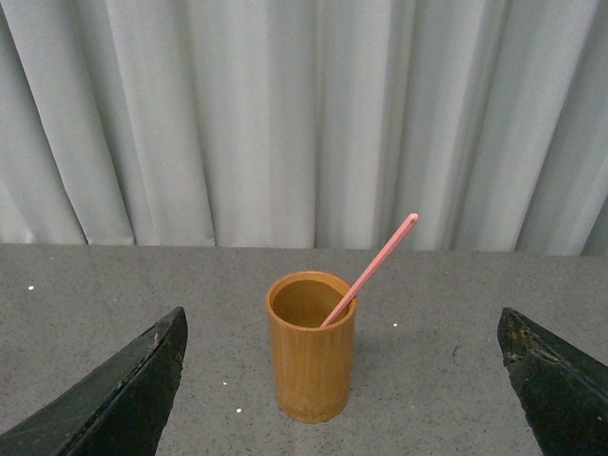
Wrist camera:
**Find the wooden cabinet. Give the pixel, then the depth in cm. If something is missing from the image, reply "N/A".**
N/A

